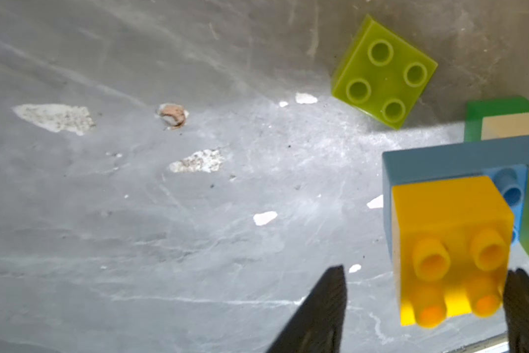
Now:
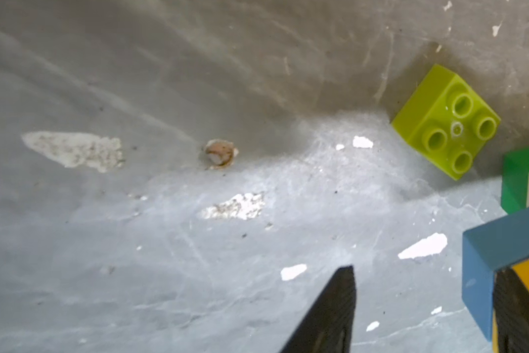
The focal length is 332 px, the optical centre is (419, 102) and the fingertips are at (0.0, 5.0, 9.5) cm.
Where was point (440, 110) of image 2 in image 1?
[359, 59]
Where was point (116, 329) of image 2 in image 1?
[126, 260]
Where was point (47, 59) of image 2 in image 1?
[13, 46]
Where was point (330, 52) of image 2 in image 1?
[252, 14]
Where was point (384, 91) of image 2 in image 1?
[317, 46]
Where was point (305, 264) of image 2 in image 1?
[275, 211]
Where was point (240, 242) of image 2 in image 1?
[210, 192]
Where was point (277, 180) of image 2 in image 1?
[230, 137]
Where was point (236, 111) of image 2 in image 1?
[177, 76]
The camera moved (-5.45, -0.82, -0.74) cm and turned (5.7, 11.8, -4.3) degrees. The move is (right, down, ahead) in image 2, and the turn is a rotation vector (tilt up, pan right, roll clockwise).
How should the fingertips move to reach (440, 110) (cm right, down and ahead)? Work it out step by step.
In image 1: (359, 59)
Lens distortion: small
Without the rotation = (359, 59) rotated by (-5.7, -11.8, 4.3) degrees = (288, 84)
Disparity in x = 288 - 440 = -152 px
Pixels from centre = 288 - 419 = -131 px
Depth = (focal length · move right - pixels from centre · move ahead) / disparity = (332 · (-5.45) - (-131) · (-0.74)) / (-152) = (-1809.4 - 96.94) / (-152) = -1906.34 / (-152) = 12.5 cm
Right of the camera = (x - centre x) · depth / focal length = (440 - 419) · 12.5 / 332 = 0.8 cm
Down from the camera = (y - centre y) · depth / focal length = (110 - 102) · 12.5 / 332 = 0.3 cm
From the fingertips = (right, down, depth) - fingertips = (0.8, 0.3, 12.5) - (0.0, 5.0, 9.5) = (0.8, -4.7, 3.0) cm
Is that point where the fingertips would close? no
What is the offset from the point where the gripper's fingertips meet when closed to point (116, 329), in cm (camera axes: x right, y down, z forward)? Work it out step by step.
In image 1: (126, 260)
Lens distortion: small
Without the rotation = (126, 260) rotated by (-5.7, -11.8, 4.3) degrees = (-70, 319)
Disparity in x = -70 - 116 = -186 px
Pixels from centre = -70 - 419 = -489 px
Depth = (focal length · move right - pixels from centre · move ahead) / disparity = (332 · (-5.45) - (-489) · (-0.74)) / (-186) = (-1809.4 - 361.86) / (-186) = -2171.26 / (-186) = 11.7 cm
Right of the camera ≈ -10.7 cm
Down from the camera ≈ 7.5 cm
From the fingertips = (right, down, depth) - fingertips = (-10.7, 7.5, 11.7) - (0.0, 5.0, 9.5) = (-10.7, 2.5, 2.2) cm
Is that point where the fingertips would close? no
